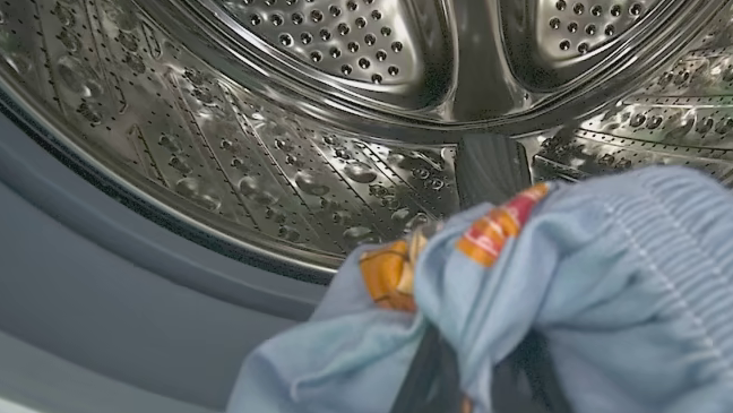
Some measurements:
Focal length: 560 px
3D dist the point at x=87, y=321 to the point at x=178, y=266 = 39 mm
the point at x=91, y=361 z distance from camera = 177 mm
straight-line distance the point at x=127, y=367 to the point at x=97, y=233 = 45 mm
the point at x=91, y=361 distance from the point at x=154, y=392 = 20 mm
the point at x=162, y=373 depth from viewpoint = 190 mm
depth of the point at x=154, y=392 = 185 mm
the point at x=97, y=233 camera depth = 202 mm
